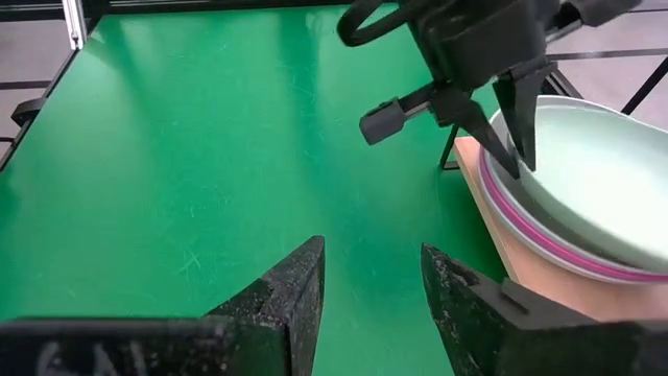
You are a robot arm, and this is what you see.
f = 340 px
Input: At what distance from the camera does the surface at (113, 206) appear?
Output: ~14.1 in
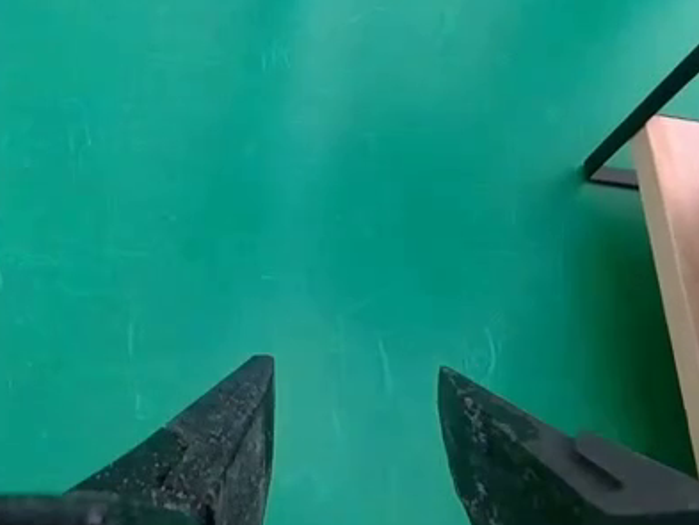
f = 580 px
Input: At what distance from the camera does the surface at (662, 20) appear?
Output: ~15.2 in
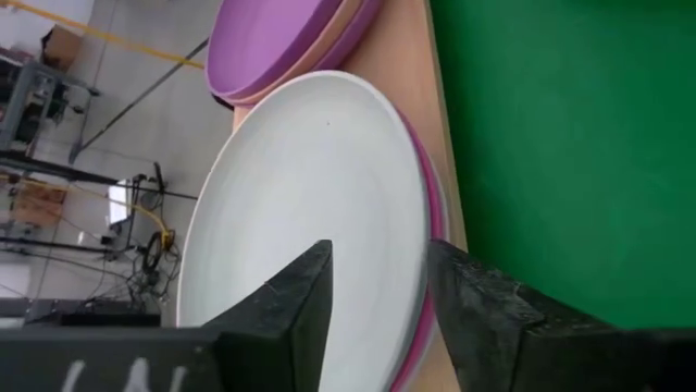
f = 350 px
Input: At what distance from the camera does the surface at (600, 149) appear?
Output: ~6.7 in
